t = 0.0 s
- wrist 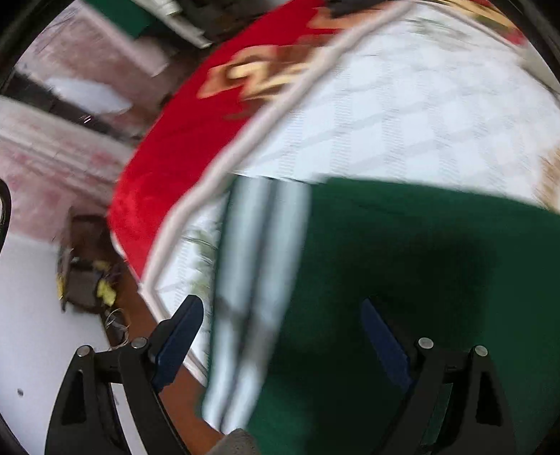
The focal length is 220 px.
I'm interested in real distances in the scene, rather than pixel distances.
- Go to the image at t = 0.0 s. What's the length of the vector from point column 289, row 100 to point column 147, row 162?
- 268 mm.
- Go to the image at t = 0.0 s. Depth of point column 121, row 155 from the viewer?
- 1238 mm.
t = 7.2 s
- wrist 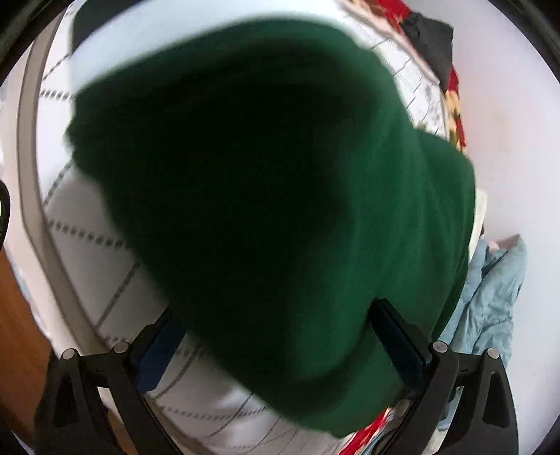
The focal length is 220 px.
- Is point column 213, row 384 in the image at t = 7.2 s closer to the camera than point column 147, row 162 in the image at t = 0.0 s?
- Yep.
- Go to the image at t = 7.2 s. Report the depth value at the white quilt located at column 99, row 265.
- 86 mm.
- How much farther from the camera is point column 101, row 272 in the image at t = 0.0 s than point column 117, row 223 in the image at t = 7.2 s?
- 1068 mm.
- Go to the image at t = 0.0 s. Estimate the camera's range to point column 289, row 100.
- 245 mm.
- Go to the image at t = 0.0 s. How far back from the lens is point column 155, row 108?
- 1213 mm.
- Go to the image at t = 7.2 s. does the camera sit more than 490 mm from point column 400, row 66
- Nope.
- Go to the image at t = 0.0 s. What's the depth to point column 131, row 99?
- 1032 mm.
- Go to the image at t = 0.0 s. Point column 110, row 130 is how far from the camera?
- 1095 mm.
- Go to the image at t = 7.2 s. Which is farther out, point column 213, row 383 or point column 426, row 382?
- Point column 213, row 383.
